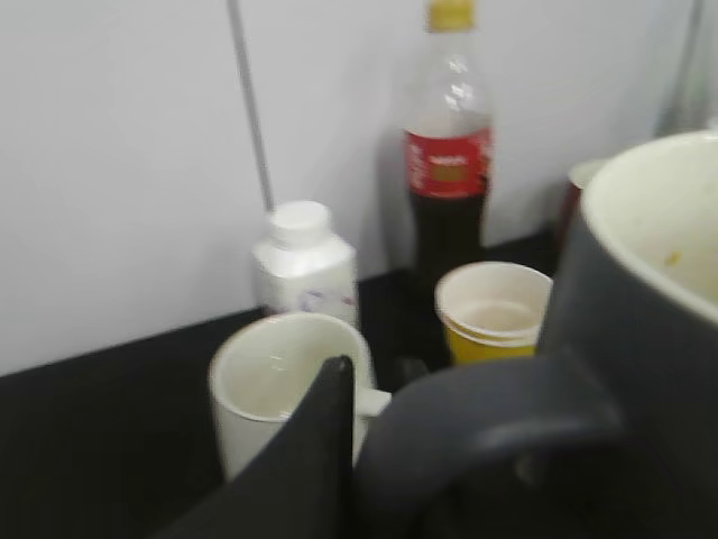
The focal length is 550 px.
- From the camera, how far is pixel (16, 111) in inches? Use a full sentence.
- Along the camera's viewing axis, pixel (16, 111) is 15.1 in out.
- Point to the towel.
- I'd need a view that shows the towel, and this one doesn't.
- What is the distance between the camera and pixel (130, 268) in inches? Use a full sentence.
- The camera's distance to pixel (130, 268) comes out to 18.6 in.
